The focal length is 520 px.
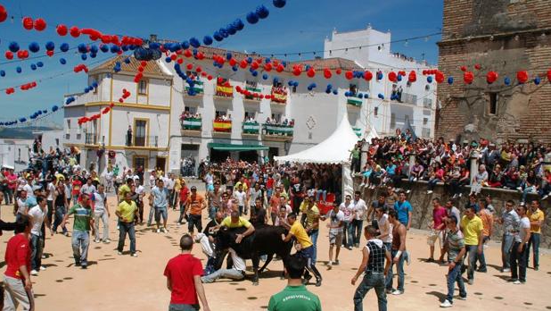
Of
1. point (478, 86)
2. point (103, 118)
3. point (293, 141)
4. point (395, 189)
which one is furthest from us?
point (293, 141)

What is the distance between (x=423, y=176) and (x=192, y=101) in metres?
23.4

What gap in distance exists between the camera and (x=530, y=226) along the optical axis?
11.2 meters

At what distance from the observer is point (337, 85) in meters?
41.5

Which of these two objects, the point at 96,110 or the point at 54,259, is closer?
the point at 54,259

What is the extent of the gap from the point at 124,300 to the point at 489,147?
44.2ft

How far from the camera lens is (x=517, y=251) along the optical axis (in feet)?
34.2

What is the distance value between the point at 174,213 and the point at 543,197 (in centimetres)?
1225

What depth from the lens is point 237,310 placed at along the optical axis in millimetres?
7932

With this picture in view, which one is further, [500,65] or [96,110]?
[96,110]

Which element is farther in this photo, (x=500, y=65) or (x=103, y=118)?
(x=103, y=118)

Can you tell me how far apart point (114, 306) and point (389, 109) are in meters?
39.9

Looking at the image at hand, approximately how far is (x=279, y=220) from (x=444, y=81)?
1410cm

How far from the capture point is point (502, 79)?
21.0 metres

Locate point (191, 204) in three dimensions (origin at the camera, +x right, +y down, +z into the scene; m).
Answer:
(-2.26, 1.30, 13.86)

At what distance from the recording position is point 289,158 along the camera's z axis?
22.3m

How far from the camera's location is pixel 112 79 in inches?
1377

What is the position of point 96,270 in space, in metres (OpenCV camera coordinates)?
(-3.50, 2.24, 10.14)

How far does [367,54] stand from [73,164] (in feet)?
82.0

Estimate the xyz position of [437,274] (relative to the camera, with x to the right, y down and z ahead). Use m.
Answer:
(3.42, 2.52, 10.95)

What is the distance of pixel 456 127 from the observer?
22673mm

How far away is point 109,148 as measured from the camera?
35.2 m

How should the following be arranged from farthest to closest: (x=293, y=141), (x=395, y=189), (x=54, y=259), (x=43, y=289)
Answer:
(x=293, y=141) → (x=395, y=189) → (x=54, y=259) → (x=43, y=289)
